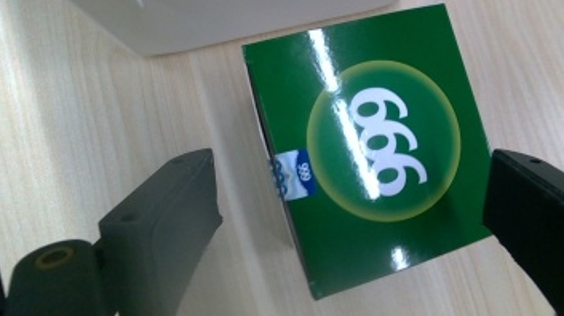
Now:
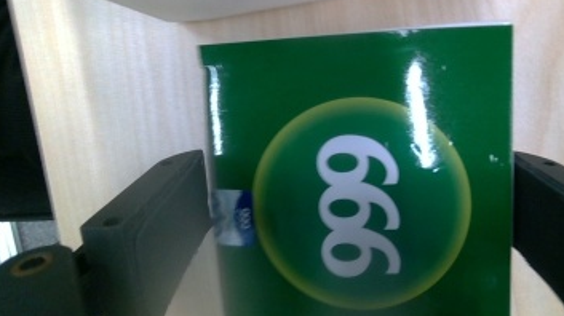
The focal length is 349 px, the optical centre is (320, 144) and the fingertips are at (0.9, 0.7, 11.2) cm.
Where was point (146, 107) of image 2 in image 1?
[116, 138]
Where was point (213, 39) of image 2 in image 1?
[182, 70]
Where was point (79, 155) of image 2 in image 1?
[35, 199]
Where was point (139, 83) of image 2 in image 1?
[107, 116]
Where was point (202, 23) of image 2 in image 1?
[170, 57]
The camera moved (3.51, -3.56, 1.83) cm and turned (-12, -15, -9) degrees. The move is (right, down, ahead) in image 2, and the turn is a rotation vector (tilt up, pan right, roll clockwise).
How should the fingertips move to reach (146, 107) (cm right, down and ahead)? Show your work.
Same point in image 1: (116, 138)
Lens distortion: small
Corrected for the turn = (116, 138) rotated by (12, 15, 9) degrees = (229, 45)
Shift in x = 229 - 146 = 83 px
Pixels from centre = 229 - 320 = -91 px
Depth = (focal length * move right - pixels from centre * move ahead) / shift = (349 * 3.51 - (-91) * 1.83) / 83 = (1224.99 - (-166.53)) / 83 = 1391.52 / 83 = 16.8 cm
Right of the camera = (x - centre x) * depth / focal length = (146 - 320) * 16.8 / 349 = -8.4 cm
Down from the camera = (y - centre y) * depth / focal length = (107 - 144) * 16.8 / 349 = -1.8 cm
Offset = (right, down, depth) - fingertips = (-8.4, -1.8, 16.8) - (0.9, 0.7, 11.2) = (-9.3, -2.5, 5.6) cm
Between the fingers? no
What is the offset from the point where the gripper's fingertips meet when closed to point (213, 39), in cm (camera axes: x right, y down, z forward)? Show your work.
Same point in image 1: (182, 70)
Lens distortion: small
Corrected for the turn = (182, 70) rotated by (12, 15, 9) degrees = (292, -18)
Shift in x = 292 - 213 = 79 px
Pixels from centre = 292 - 320 = -28 px
Depth = (focal length * move right - pixels from centre * move ahead) / shift = (349 * 3.51 - (-28) * 1.83) / 79 = (1224.99 - (-51.24)) / 79 = 1276.23 / 79 = 16.2 cm
Right of the camera = (x - centre x) * depth / focal length = (213 - 320) * 16.2 / 349 = -5.0 cm
Down from the camera = (y - centre y) * depth / focal length = (39 - 144) * 16.2 / 349 = -4.9 cm
Offset = (right, down, depth) - fingertips = (-5.0, -4.9, 16.2) - (0.9, 0.7, 11.2) = (-5.9, -5.6, 5.0) cm
Between the fingers? no
